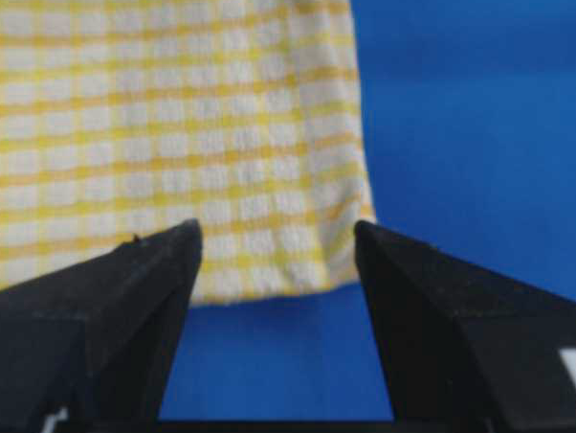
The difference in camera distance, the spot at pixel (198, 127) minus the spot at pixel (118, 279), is one hundred twenty-four millimetres.
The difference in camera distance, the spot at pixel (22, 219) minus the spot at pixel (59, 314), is one hundred thirty-one millimetres.
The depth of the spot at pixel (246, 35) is two hundred forty-seven millimetres.
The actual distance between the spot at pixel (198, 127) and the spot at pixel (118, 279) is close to one hundred thirty-two millimetres.
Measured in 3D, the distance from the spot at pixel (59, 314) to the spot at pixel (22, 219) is one hundred forty-six millimetres.
